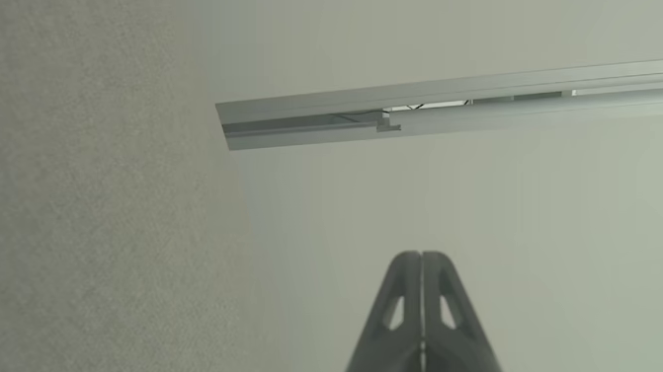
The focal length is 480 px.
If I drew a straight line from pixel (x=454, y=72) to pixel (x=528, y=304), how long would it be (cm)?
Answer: Around 42.7 cm.
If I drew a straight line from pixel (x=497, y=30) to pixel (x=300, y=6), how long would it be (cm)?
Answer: Around 26.2 cm.
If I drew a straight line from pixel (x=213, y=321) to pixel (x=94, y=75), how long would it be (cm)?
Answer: Around 16.1 cm.
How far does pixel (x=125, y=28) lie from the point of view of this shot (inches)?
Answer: Around 11.0 in.
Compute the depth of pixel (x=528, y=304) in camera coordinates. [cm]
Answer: Around 79.6 cm.
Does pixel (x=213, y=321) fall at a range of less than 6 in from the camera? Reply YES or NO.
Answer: NO.
